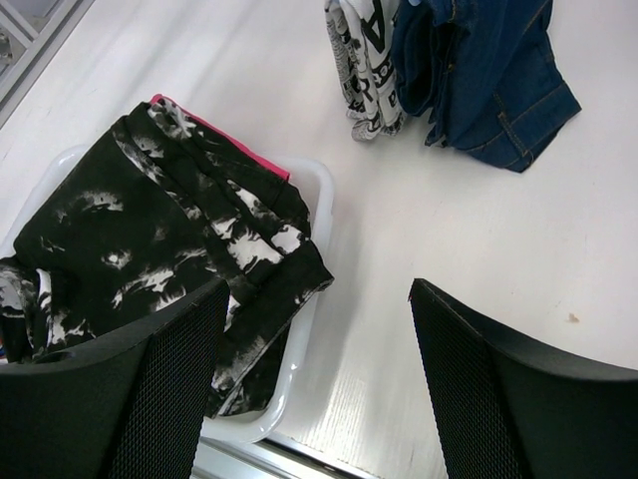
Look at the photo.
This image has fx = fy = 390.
Prompt: Checking: how far is the spot at pixel (513, 455) from my camera right now?
Response: 7.3 centimeters

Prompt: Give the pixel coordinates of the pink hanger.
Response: I don't see the pink hanger anywhere in the frame.

